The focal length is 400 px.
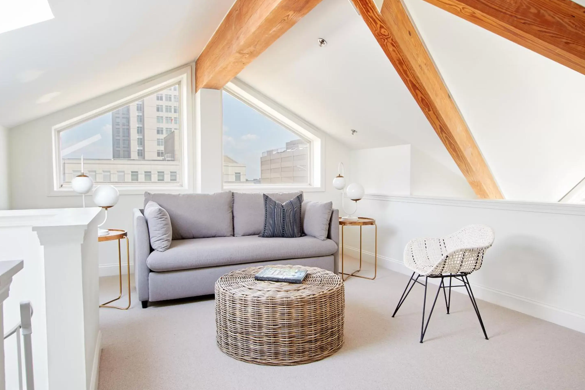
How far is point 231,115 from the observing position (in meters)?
5.08

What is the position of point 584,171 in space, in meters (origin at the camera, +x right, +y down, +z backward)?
(2.76, -0.22, -3.76)

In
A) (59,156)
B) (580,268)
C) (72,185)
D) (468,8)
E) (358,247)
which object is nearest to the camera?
(468,8)

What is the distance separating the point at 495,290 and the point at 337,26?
2510 mm

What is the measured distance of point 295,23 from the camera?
2831 mm

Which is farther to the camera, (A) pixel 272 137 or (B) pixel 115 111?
(A) pixel 272 137

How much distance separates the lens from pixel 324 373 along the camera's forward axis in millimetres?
2134

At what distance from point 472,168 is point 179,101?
11.0 feet

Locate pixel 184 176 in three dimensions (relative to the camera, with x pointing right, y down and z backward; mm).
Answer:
(-1288, -220, -4740)

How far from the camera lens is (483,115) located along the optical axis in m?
3.57

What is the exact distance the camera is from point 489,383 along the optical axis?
2021mm

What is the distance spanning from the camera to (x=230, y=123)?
509cm

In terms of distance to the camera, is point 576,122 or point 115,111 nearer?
point 576,122

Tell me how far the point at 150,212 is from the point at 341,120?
8.21 ft

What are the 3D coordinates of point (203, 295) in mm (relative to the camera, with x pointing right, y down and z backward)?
(-759, 854, -3402)

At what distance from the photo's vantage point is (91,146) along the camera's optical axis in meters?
4.37

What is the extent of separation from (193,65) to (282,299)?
3.34m

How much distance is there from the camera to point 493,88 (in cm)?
323

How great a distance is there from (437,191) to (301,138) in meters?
1.92

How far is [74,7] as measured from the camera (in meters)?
2.09

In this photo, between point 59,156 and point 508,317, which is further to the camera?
point 59,156

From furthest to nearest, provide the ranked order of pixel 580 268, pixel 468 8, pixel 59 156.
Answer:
pixel 59 156 → pixel 580 268 → pixel 468 8

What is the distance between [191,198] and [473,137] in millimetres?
2818
